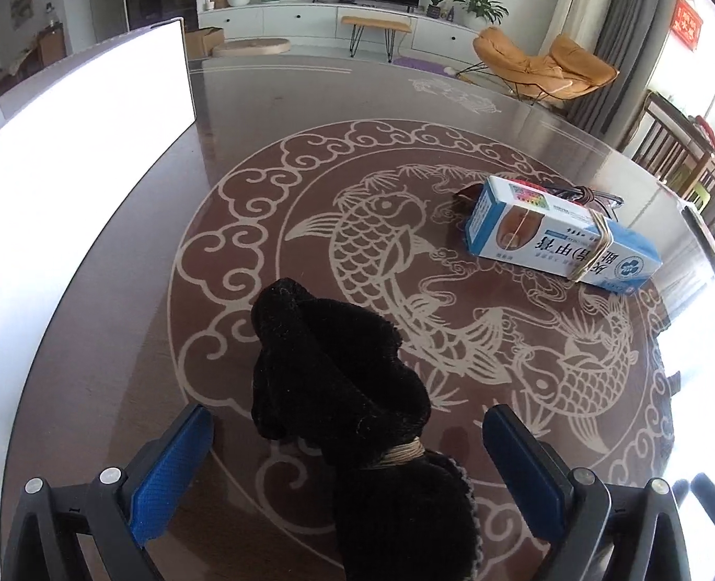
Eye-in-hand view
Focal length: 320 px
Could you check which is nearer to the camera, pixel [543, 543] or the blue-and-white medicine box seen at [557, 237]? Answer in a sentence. Out of pixel [543, 543] and the blue-and-white medicine box seen at [557, 237], closest to the camera is pixel [543, 543].
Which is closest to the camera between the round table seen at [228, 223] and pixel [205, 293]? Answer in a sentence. Looking at the round table seen at [228, 223] and pixel [205, 293], the camera sits closer to pixel [205, 293].
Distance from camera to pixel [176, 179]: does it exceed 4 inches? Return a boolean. True
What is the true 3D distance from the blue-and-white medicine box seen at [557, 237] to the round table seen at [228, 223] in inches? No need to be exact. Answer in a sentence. A straight line from the blue-and-white medicine box seen at [557, 237] to the round table seen at [228, 223] would be 7 inches long.
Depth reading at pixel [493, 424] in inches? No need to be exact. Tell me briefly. Looking through the camera, pixel [493, 424] is about 4 inches away.
